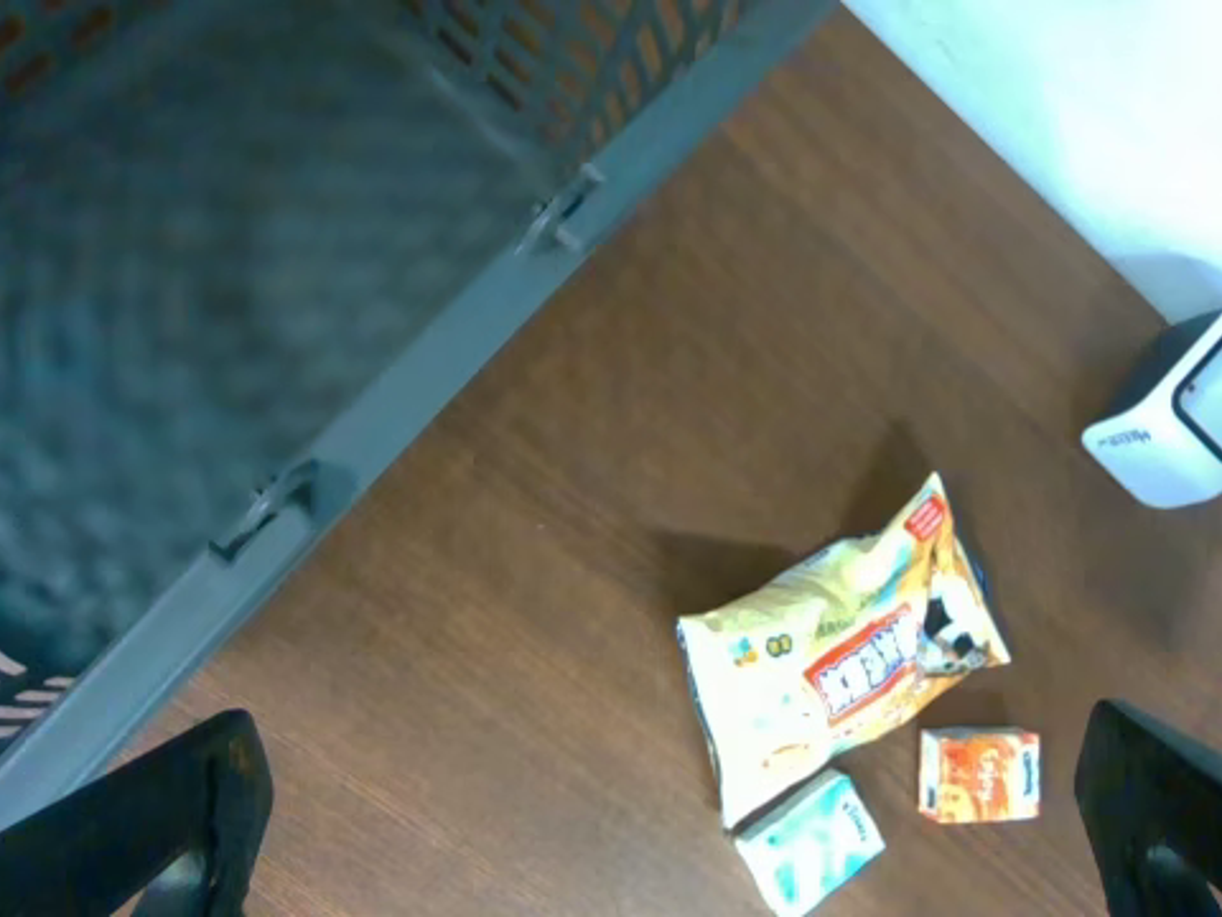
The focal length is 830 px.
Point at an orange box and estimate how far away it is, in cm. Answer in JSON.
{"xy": [978, 762], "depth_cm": 52.4}
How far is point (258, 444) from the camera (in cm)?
41.3
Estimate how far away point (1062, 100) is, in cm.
55.3
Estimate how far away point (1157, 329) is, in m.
0.635
